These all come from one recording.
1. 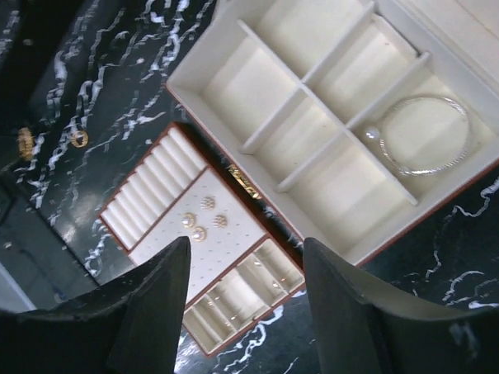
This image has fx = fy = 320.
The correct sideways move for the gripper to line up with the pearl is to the right.
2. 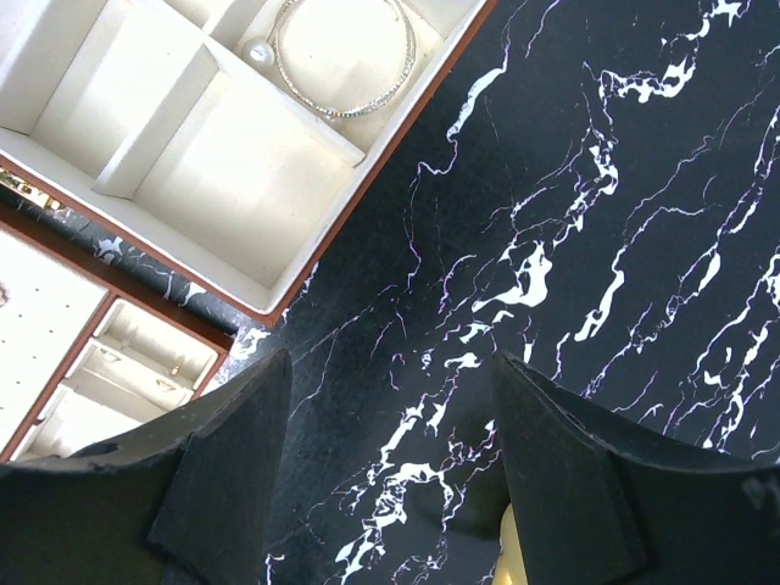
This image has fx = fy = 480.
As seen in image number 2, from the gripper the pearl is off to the left.
